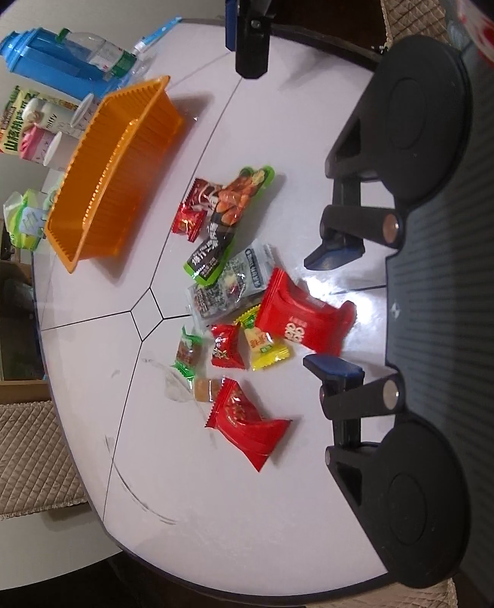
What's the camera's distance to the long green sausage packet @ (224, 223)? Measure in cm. 22.4
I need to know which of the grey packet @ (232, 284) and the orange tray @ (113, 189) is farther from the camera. orange tray
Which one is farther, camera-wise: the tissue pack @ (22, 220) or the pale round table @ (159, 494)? tissue pack
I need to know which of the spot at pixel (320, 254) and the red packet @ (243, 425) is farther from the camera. red packet @ (243, 425)
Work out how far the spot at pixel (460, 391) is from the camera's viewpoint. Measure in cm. 3.8
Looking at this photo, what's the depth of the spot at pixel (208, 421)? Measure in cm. 23.2
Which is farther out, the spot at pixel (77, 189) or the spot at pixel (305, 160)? spot at pixel (77, 189)
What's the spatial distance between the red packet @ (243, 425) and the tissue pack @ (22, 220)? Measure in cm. 61.1
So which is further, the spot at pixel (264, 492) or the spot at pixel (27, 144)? spot at pixel (27, 144)
